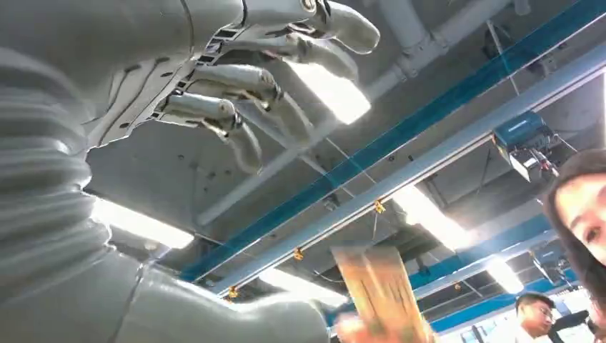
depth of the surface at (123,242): 111.1 in
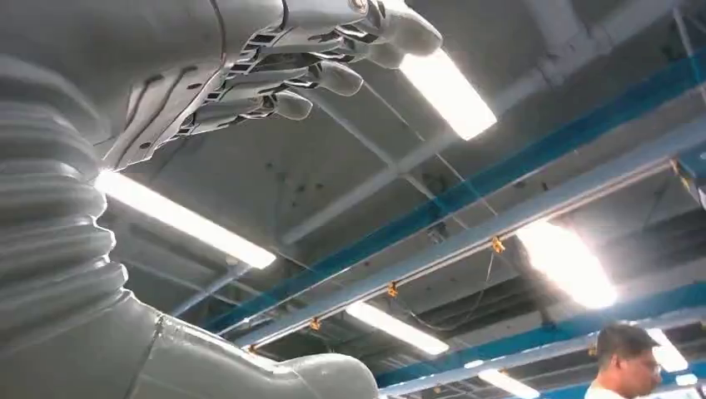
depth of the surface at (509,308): 123.2 in
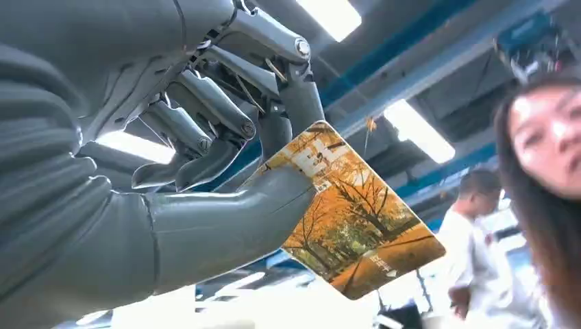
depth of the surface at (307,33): 85.9 in
